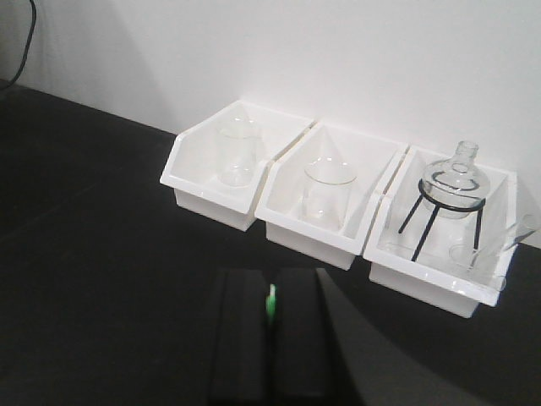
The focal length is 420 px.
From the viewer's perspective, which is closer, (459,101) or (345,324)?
(345,324)

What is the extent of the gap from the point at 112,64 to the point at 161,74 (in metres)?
0.128

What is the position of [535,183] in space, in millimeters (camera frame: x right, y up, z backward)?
(383, 8, -609)

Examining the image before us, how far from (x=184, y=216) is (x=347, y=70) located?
339 millimetres

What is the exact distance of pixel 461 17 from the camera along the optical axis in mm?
554

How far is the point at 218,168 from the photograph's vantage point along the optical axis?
727mm

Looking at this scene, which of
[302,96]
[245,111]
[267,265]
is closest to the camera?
[267,265]

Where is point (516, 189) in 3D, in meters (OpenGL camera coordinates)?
(0.334, 0.000, -0.571)

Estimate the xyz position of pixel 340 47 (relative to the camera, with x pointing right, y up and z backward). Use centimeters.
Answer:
(10.7, 21.8, -64.3)

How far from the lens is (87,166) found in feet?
2.442

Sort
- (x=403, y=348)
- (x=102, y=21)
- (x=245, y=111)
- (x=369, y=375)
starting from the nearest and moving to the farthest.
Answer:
(x=369, y=375) → (x=403, y=348) → (x=245, y=111) → (x=102, y=21)

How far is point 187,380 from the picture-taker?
0.242 feet

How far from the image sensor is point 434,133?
0.640m

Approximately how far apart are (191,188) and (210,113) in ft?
0.845

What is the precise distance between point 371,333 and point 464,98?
0.596 metres

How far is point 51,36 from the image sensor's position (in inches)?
35.83

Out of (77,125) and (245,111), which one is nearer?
(245,111)

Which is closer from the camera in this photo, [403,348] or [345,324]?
[345,324]

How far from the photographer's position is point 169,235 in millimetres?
604

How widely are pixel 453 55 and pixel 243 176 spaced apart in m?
0.376

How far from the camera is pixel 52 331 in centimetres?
45.6

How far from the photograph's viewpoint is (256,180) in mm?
576

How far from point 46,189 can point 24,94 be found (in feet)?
1.447
